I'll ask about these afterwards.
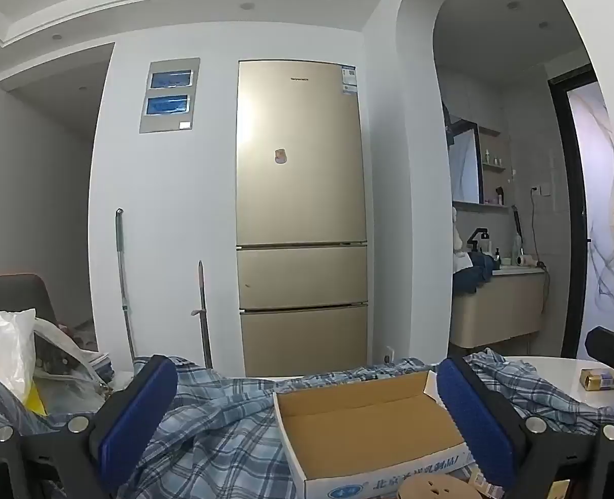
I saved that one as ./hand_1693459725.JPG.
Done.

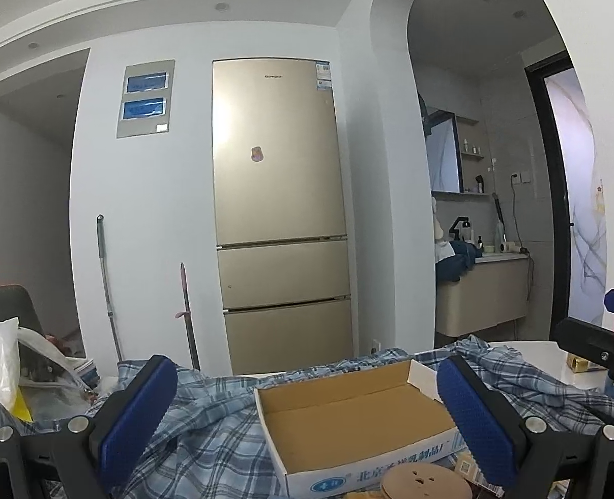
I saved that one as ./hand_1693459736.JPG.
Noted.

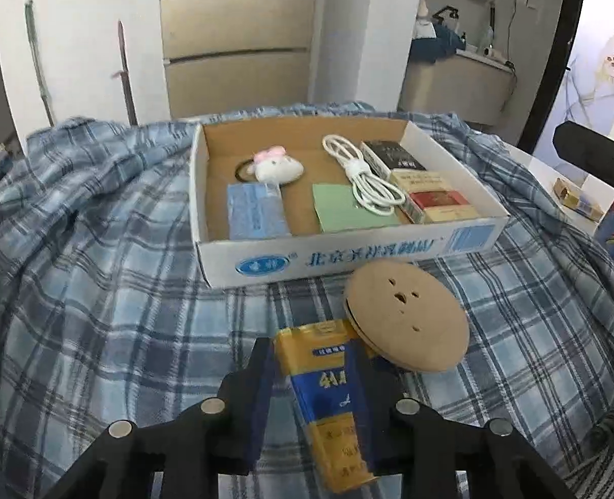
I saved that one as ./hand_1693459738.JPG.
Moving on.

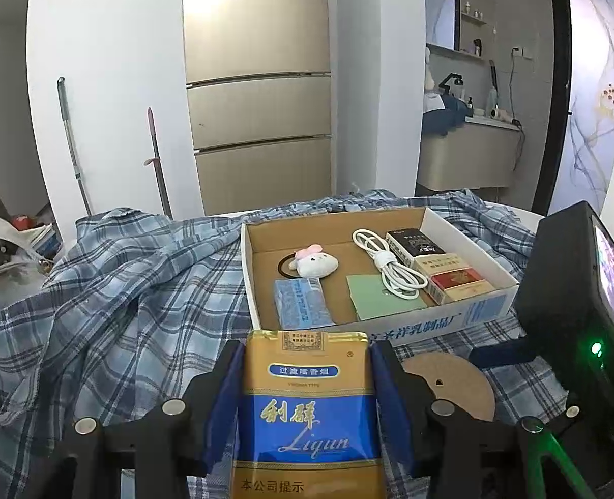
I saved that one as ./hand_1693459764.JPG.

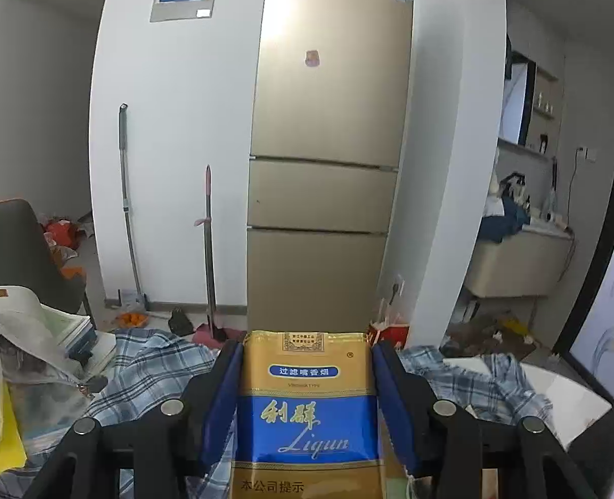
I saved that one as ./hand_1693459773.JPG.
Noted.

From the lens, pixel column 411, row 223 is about 149 centimetres away.
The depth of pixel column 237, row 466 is 8 centimetres.
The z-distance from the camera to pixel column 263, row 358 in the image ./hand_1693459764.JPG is 11 centimetres.
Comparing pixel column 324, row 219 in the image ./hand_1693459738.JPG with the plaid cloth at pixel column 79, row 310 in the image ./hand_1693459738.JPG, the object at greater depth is pixel column 324, row 219 in the image ./hand_1693459738.JPG.
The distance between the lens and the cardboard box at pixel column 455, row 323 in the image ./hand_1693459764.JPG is 24 centimetres.
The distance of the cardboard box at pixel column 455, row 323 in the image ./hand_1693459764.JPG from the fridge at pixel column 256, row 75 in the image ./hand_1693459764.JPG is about 104 centimetres.
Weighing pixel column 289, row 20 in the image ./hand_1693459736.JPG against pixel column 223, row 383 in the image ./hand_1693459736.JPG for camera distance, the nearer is pixel column 223, row 383 in the image ./hand_1693459736.JPG.
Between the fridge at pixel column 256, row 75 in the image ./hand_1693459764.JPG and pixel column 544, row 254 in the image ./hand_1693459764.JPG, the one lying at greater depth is the fridge at pixel column 256, row 75 in the image ./hand_1693459764.JPG.
